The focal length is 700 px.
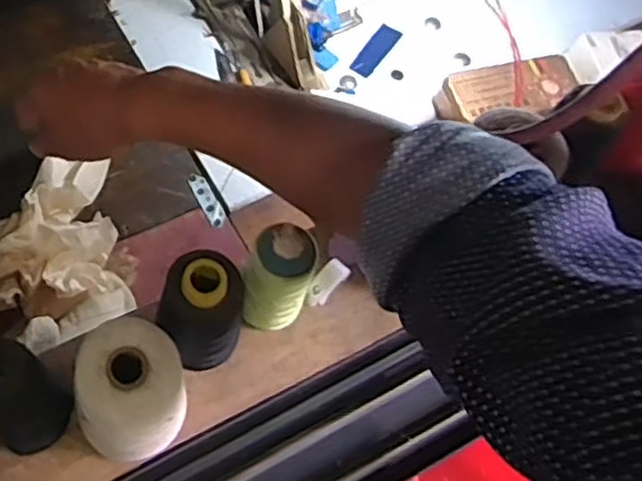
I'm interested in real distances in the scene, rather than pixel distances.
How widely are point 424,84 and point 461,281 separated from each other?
2.140ft

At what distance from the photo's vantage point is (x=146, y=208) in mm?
783

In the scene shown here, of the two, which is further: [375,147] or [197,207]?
[197,207]

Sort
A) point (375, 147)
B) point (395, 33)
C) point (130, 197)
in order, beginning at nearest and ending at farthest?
point (375, 147) < point (130, 197) < point (395, 33)

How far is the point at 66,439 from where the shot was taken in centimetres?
46.3

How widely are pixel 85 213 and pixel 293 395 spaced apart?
1.153ft

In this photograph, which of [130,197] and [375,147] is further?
[130,197]

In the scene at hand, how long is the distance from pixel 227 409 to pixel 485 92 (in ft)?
1.828

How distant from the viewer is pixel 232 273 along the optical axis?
17.00 inches

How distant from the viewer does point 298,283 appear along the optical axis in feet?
1.496

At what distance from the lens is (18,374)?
0.370 metres

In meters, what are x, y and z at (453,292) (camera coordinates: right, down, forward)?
(0.056, 0.022, 0.346)

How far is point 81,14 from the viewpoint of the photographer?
87.1 centimetres

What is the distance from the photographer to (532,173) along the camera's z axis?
1.210 feet

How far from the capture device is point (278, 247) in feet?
1.432

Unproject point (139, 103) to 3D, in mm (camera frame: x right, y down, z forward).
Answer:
(-117, -89, 439)

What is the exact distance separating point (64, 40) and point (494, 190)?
68.1 cm

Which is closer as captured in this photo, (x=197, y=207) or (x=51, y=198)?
(x=51, y=198)

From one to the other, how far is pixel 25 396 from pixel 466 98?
0.673 meters

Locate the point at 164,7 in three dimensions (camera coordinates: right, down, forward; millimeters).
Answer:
(-207, -312, 901)

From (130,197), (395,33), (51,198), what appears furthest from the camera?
(395,33)

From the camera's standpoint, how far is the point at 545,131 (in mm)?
459

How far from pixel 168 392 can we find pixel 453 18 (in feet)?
2.604
